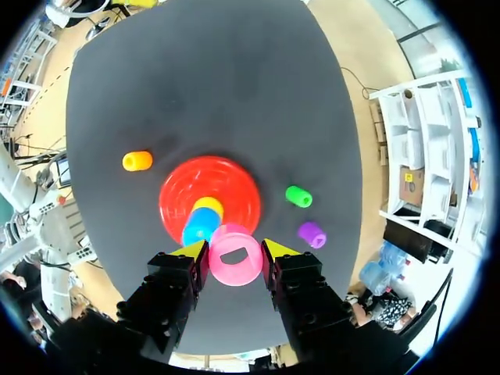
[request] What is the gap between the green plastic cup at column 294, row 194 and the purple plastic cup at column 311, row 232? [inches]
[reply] 2 inches
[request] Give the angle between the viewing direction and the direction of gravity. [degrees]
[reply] 14°
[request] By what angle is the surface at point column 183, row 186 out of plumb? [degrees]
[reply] 86°
